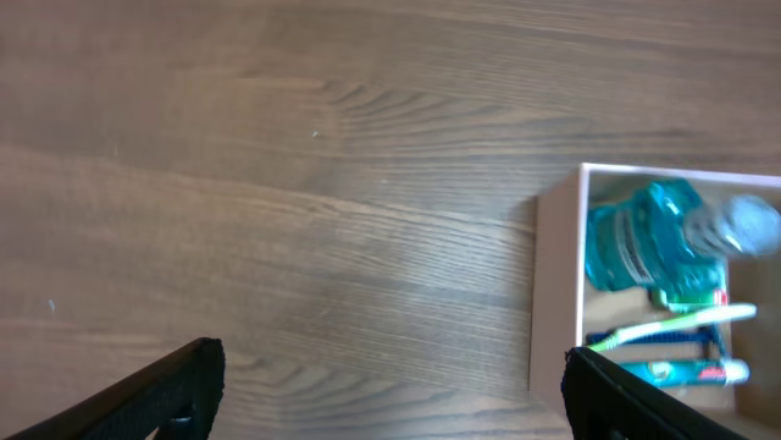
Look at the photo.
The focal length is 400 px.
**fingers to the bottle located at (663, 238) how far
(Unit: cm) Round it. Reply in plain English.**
Something like 23 cm.

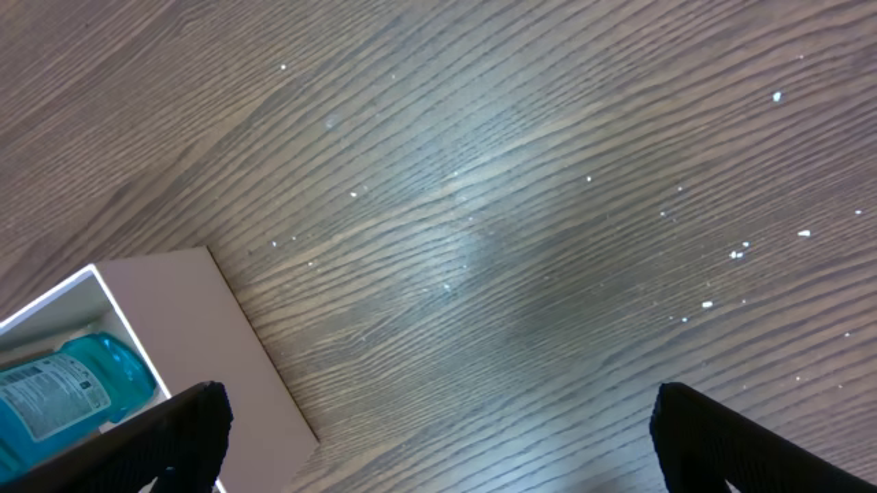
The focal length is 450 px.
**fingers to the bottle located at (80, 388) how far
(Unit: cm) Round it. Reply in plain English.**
Something like 36 cm.

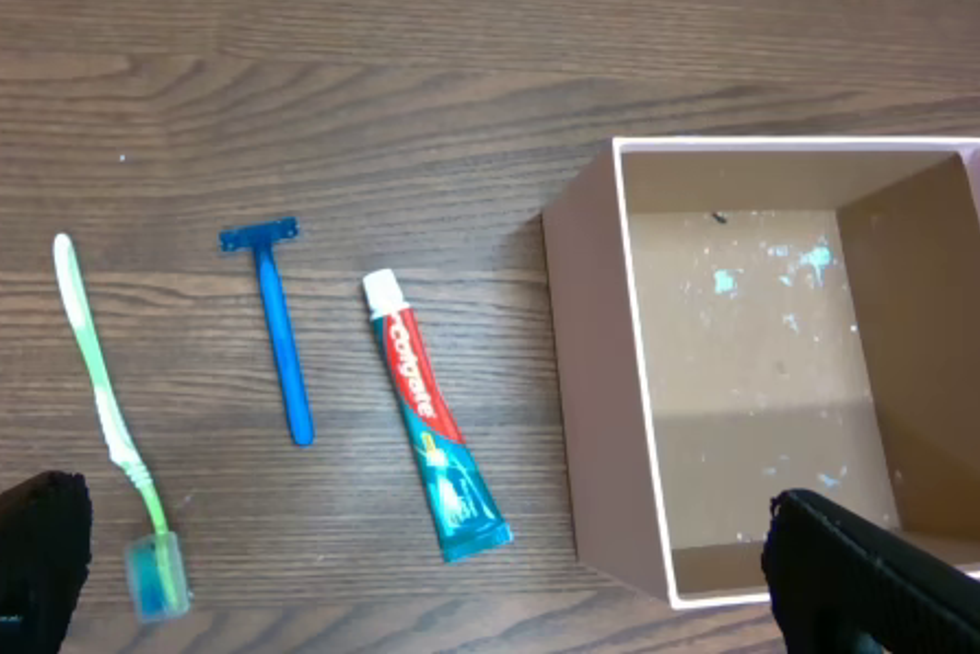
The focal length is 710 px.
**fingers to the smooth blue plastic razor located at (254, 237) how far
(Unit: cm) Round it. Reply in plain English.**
Something like 28 cm.

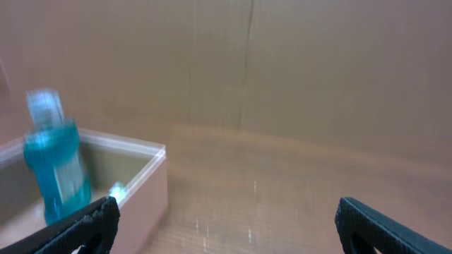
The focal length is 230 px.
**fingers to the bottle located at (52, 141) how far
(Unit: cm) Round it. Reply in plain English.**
Something like 26 cm.

